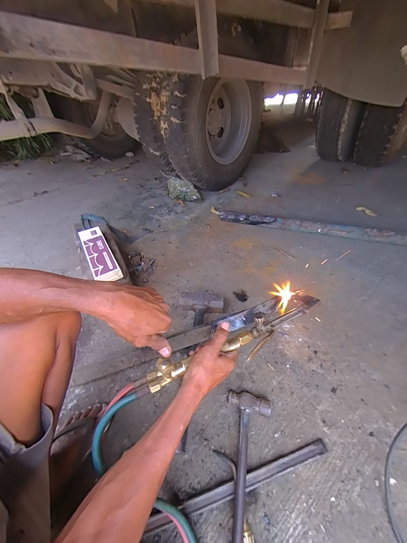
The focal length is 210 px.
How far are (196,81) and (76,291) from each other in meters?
1.11

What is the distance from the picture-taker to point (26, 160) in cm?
203.8

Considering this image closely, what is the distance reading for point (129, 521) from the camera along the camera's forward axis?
247 mm

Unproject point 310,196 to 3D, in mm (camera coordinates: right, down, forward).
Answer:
(702, -492, 1353)

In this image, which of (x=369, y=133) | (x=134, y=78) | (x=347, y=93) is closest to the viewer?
(x=134, y=78)

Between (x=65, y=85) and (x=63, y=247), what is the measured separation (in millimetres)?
756

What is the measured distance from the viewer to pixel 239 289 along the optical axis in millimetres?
811

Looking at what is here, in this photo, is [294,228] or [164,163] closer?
[294,228]

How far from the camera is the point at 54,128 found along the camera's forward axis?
949 mm

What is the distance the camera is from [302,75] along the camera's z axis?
1.06 metres

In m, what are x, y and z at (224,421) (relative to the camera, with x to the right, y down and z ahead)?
(0.053, 0.377, 0.517)

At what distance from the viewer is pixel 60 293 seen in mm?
285

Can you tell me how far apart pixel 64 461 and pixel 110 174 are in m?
1.94

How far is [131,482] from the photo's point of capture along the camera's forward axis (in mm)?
270

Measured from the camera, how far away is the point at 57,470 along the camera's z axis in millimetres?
429

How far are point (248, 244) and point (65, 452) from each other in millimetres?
925

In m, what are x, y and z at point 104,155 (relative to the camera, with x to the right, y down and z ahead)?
(-0.933, -1.094, 1.945)

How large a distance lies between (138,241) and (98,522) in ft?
3.24

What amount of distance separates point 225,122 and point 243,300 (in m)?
1.33

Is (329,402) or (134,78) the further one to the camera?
(134,78)

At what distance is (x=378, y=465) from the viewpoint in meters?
0.44

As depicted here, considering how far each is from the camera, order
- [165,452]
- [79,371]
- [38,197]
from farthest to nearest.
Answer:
[38,197]
[79,371]
[165,452]

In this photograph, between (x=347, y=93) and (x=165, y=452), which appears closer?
(x=165, y=452)
